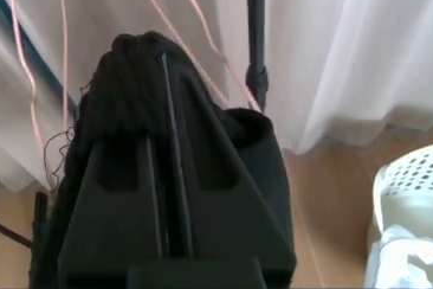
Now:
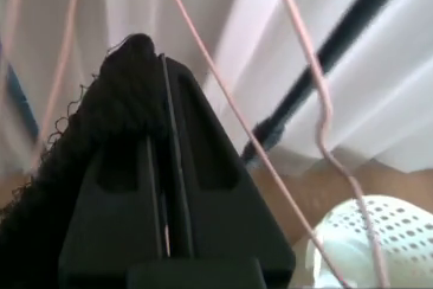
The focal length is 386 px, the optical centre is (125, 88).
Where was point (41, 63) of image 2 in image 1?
[83, 69]
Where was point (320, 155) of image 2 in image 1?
[381, 118]
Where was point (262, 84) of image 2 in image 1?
[286, 52]
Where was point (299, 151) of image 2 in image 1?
[357, 116]
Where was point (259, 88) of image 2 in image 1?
[286, 56]
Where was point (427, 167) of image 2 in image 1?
out of view
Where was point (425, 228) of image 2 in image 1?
out of view
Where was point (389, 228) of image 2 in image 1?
out of view
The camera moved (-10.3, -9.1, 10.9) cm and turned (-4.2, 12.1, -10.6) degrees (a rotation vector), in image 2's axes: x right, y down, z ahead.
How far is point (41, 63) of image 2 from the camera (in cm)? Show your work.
In image 1: (83, 69)
Lens distortion: small
Without the rotation = (83, 69) rotated by (4.2, -12.1, 10.6) degrees = (4, 23)
Parallax in y = 23 - 63 = -40 px
Pixels from centre = 23 - 88 = -65 px
Depth = (focal length * move down - pixels from centre * move ahead) / parallax = (386 * (-9.1) - (-65) * 10.9) / (-40) = (-3512.6 - (-708.5)) / (-40) = -2804.1 / (-40) = 70.1 cm
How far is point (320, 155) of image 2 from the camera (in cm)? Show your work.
In image 1: (381, 118)
Lens distortion: small
Without the rotation = (381, 118) rotated by (4.2, -12.1, 10.6) degrees = (270, 123)
Parallax in x = 270 - 320 = -50 px
Pixels from centre = 270 - 125 = 145 px
Depth = (focal length * move right - pixels from centre * move ahead) / parallax = (386 * (-10.3) - 145 * 10.9) / (-50) = (-3975.8 - 1580.5) / (-50) = -5556.3 / (-50) = 111.1 cm
